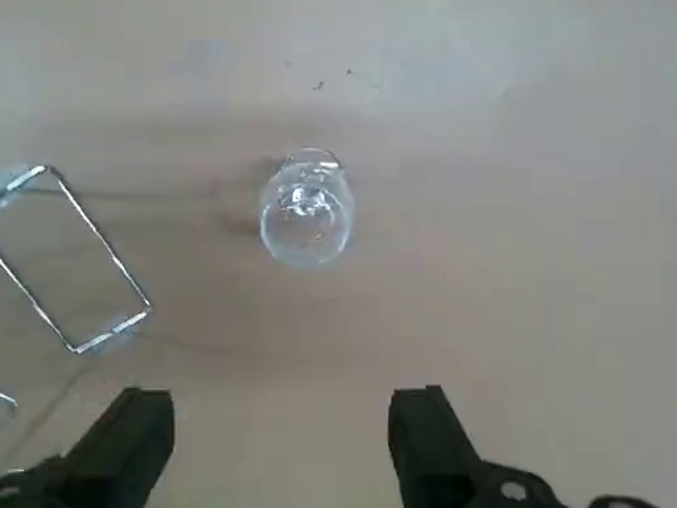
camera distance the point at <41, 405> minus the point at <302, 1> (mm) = 128
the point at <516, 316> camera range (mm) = 605
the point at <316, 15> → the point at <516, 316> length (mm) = 400
